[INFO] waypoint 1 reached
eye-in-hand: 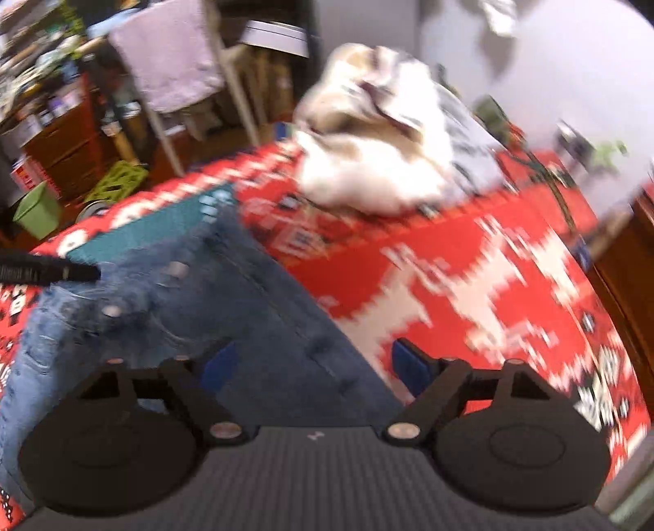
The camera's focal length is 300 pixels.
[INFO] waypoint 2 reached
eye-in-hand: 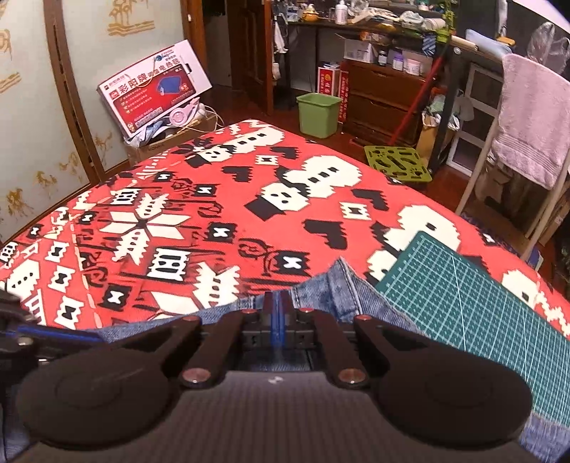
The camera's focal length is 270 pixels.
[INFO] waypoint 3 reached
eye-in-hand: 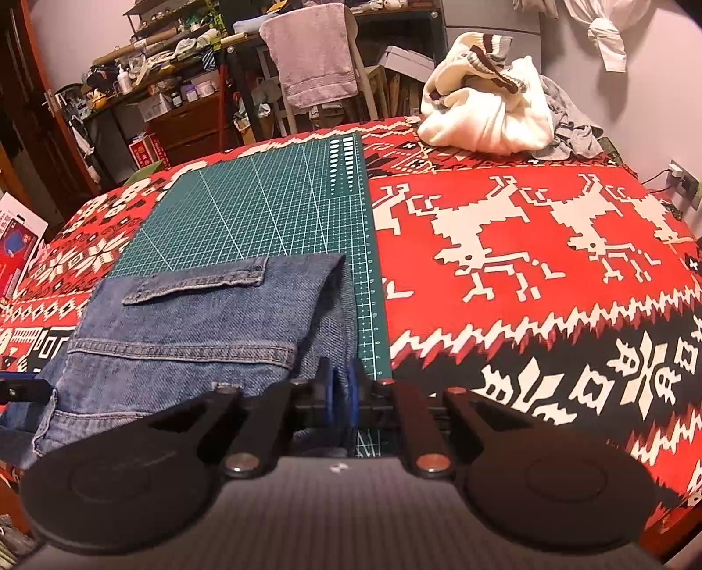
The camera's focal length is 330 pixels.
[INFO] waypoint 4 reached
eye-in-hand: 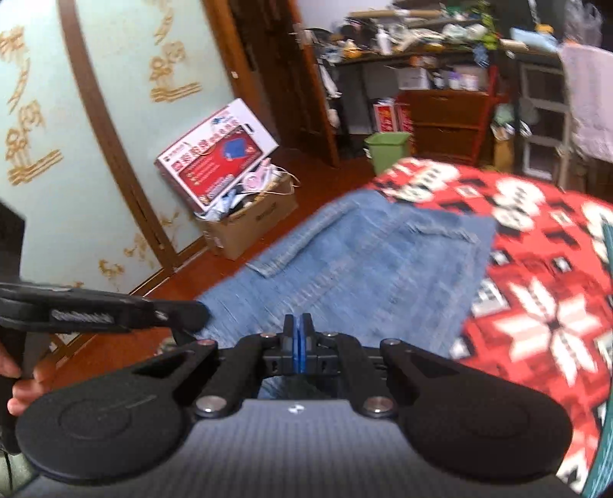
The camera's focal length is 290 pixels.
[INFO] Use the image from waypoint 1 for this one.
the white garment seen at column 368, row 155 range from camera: 264 mm.
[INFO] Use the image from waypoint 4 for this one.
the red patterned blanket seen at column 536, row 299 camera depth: 153 mm.
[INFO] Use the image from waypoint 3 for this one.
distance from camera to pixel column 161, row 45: 1282 mm.
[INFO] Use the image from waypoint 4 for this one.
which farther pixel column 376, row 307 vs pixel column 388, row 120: Pixel column 388, row 120.
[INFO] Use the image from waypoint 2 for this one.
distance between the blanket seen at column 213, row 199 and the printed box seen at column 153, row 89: 1180 mm.
